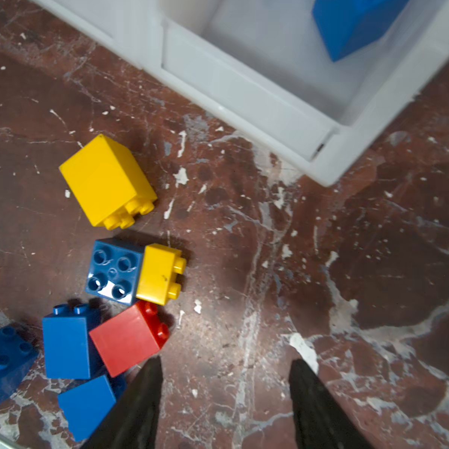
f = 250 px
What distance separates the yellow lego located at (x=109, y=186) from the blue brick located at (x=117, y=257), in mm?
Around 41 millimeters.
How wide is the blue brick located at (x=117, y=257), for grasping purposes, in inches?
Around 1.3 inches.
